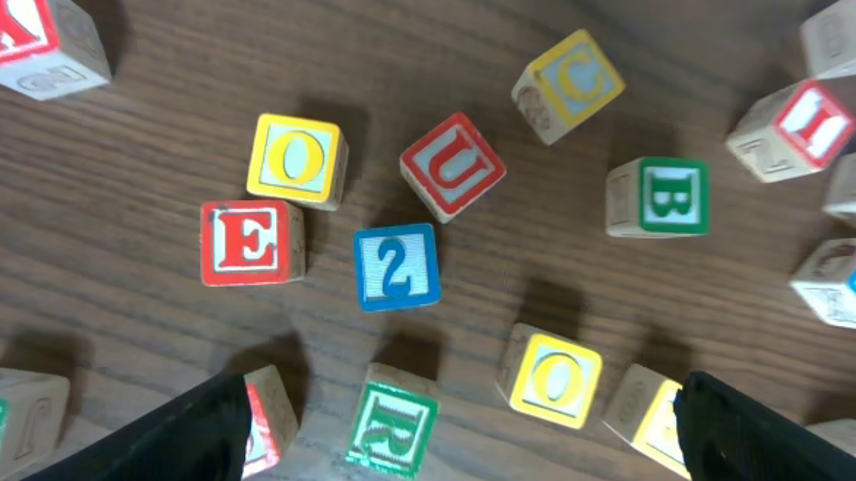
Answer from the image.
From the point of view of a person staring straight into this camera, is the green-printed cube at (658, 186) toward their right or left?
left

Which image half, left or right, should the arm drop a lid in so it is on the other side from the green-printed cube at (658, 186)?
left

Fill the blank with left or right so the sentence is correct for the camera view: 'The gripper is not to the ___ of the yellow cube at (301, 149).'
left

